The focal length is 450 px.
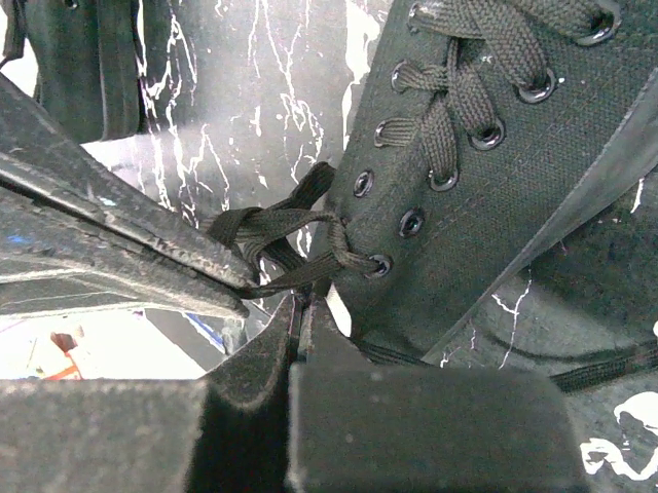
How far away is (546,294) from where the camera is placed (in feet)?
0.547

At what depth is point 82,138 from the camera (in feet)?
1.085

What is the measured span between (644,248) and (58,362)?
2.666ft

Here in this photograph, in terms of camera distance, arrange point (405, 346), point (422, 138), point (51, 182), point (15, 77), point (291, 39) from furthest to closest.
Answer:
point (15, 77) > point (291, 39) > point (405, 346) > point (422, 138) > point (51, 182)

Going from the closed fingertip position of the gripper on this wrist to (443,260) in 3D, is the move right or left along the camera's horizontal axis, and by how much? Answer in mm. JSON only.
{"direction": "right", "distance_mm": 45}

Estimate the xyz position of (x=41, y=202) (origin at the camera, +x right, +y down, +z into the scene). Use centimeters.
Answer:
(-5.8, -0.9, 9.0)

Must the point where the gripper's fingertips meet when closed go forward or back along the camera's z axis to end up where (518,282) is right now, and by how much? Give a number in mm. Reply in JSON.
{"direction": "forward", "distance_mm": 24}

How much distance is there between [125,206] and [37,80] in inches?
10.64

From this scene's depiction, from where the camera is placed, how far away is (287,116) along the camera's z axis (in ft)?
0.767

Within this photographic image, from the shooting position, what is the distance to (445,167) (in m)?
0.120

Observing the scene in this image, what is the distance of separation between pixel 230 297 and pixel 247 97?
0.177 m

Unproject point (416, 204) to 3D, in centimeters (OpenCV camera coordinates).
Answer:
(2.5, -1.2, 12.9)

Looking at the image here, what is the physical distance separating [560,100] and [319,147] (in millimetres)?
132

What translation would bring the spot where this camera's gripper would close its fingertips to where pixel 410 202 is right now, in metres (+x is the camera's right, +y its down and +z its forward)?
(0.032, -0.032, -0.021)

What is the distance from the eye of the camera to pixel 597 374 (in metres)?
0.161

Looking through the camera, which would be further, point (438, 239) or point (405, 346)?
point (405, 346)

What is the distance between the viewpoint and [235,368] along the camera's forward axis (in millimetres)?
84

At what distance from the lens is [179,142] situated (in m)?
0.321

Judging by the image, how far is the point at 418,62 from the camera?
0.122 m

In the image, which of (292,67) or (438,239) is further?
(292,67)

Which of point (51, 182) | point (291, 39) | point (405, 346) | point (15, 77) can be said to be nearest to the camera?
point (51, 182)

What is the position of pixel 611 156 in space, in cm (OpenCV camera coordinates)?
(7.2, -2.3, 11.3)

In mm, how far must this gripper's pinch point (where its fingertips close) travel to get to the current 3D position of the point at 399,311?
33

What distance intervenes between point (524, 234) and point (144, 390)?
0.123 metres

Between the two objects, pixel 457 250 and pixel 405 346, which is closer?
pixel 457 250

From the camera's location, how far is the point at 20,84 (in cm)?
29.1

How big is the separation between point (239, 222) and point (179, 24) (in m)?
0.199
